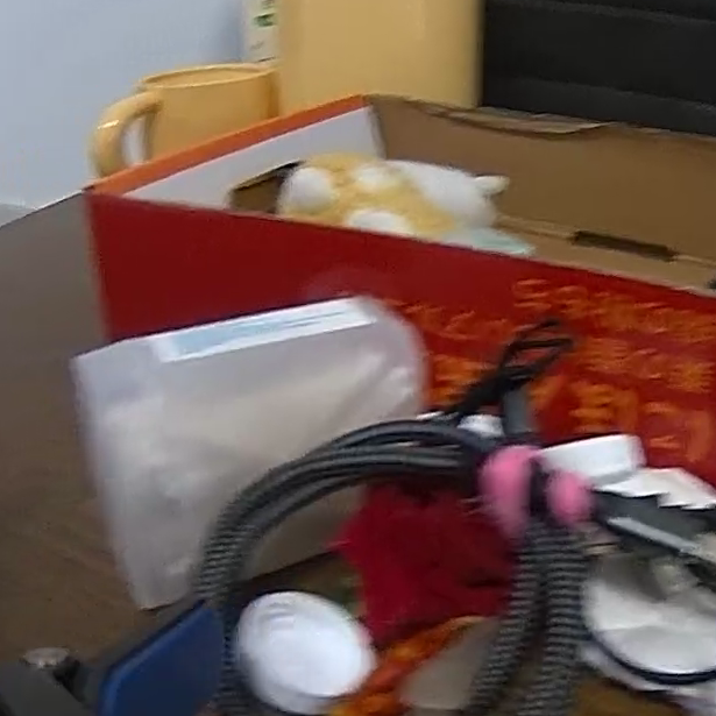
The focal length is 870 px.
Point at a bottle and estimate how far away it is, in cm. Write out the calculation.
Position in the image: (241, 429)
Edge pixels: (95, 486), (422, 401)
Size in pixels = sqrt((422 - 95)**2 + (486 - 401)**2) = 338 px
Actual size ~ 8.5 cm
Distance from the camera = focal length * actual size / size in pixels = 870 * 8.5 / 338 = 21.9 cm
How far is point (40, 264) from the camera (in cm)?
43.4
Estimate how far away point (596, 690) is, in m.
0.197
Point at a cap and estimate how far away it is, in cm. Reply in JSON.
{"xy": [305, 650], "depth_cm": 18.6}
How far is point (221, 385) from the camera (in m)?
0.196
